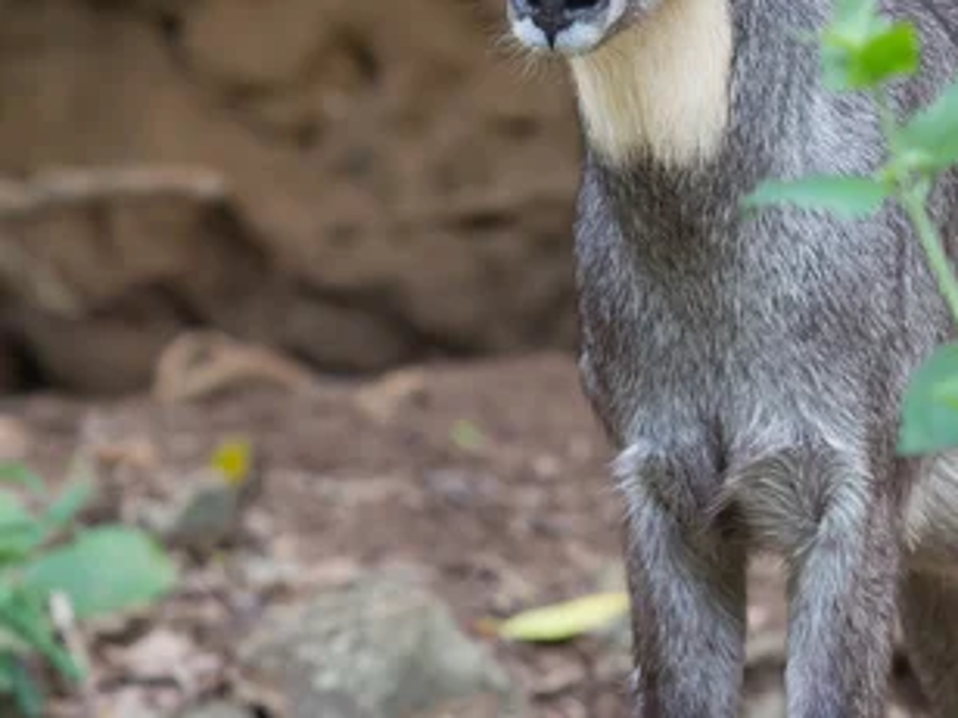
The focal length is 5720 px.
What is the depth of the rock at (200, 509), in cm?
1817.2
